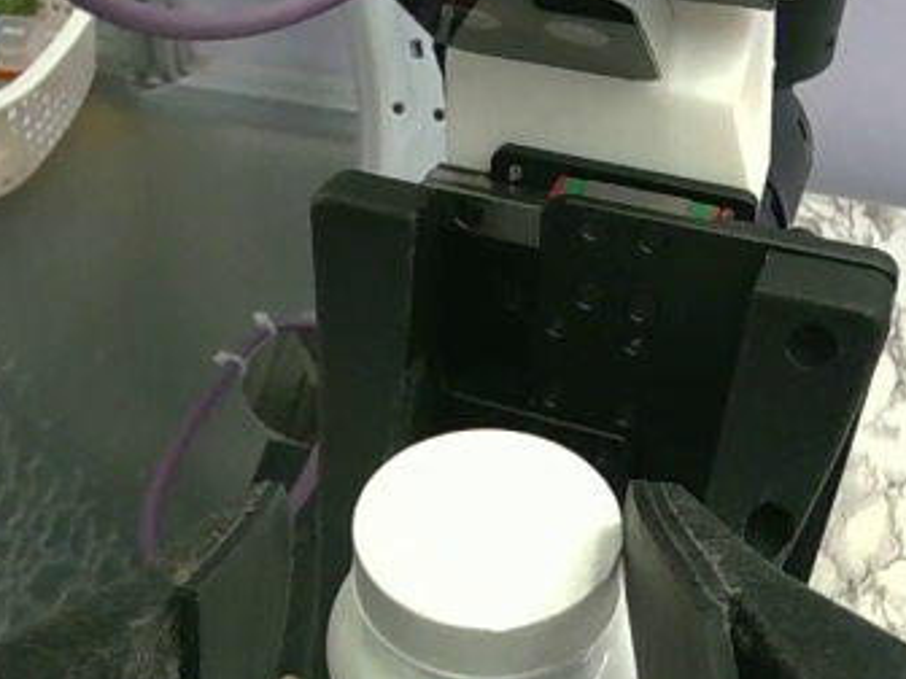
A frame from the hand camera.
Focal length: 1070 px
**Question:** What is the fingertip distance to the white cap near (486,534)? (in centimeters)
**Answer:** 0.6

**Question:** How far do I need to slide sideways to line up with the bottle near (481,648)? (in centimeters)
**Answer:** right: 0.3

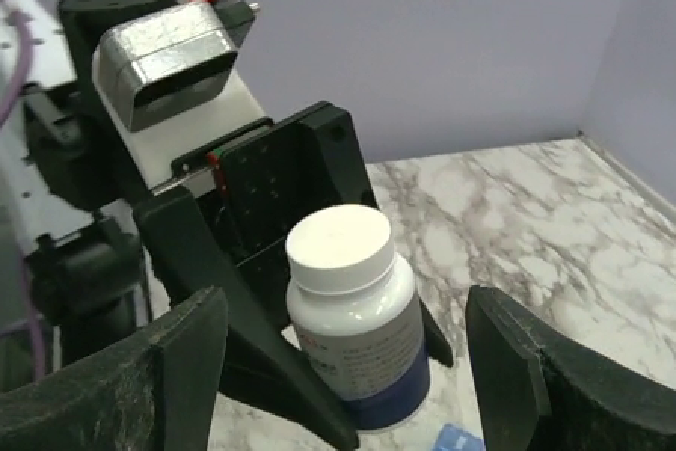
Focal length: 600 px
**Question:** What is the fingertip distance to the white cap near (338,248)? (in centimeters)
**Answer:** 5.9

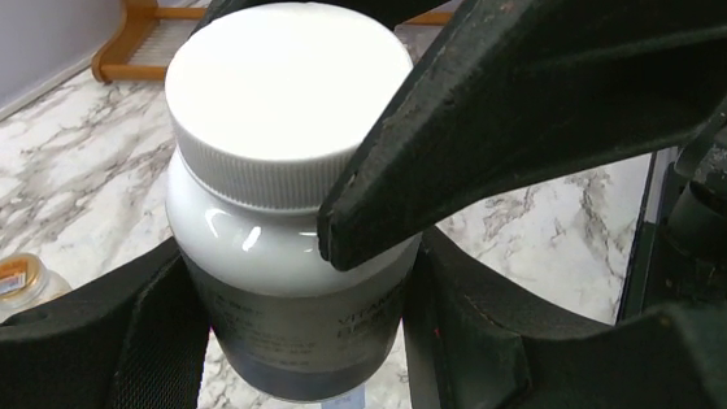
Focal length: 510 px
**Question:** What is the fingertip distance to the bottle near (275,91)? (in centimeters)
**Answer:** 8.1

